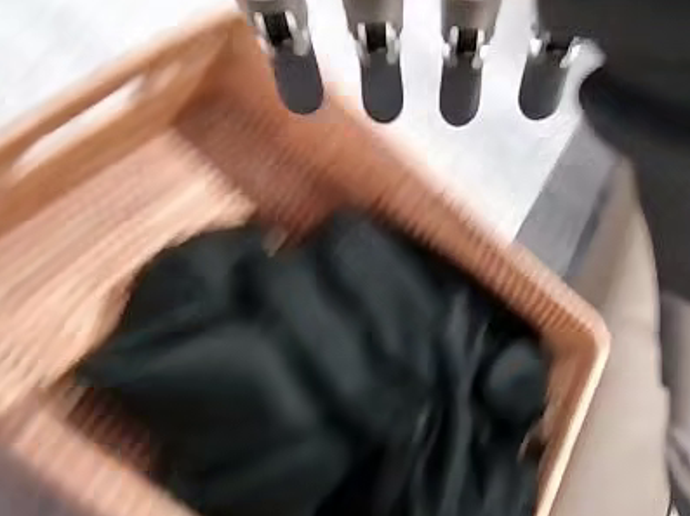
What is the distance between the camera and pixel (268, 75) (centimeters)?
Around 48.5 cm
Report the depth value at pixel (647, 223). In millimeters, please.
Around 84 mm
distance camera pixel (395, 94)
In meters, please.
Around 0.155 m
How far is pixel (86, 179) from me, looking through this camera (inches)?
Around 17.5 in
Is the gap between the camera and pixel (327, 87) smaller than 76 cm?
Yes
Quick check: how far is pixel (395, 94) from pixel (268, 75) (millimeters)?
Around 356 mm
